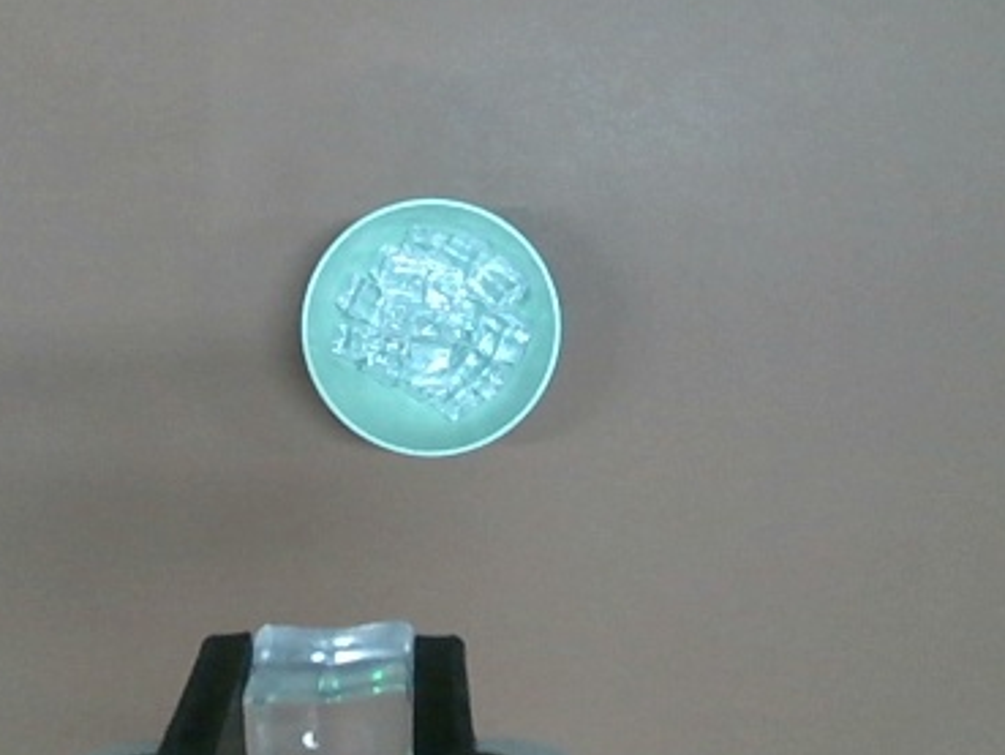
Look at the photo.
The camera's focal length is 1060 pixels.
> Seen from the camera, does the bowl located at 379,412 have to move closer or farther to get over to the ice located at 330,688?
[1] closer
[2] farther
1
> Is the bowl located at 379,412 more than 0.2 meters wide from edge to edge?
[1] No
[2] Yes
1
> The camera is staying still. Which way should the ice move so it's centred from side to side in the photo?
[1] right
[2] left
1
